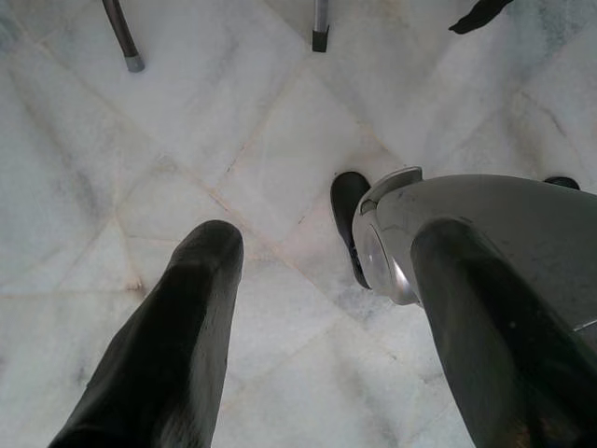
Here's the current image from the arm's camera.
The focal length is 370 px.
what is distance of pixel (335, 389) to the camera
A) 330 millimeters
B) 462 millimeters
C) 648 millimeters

C

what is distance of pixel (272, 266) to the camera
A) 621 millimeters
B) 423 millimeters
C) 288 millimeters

A

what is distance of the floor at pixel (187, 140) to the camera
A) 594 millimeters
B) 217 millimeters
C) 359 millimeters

A

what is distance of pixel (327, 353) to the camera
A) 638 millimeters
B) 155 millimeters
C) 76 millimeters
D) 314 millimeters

A

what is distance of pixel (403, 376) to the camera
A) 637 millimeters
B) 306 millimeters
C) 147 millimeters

A

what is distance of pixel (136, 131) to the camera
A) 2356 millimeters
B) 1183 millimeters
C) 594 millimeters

C

